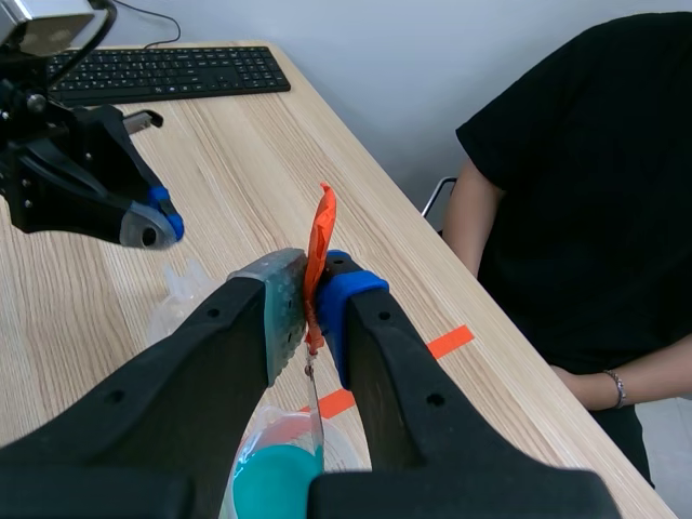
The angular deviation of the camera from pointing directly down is 40 deg.
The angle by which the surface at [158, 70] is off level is 6 deg.
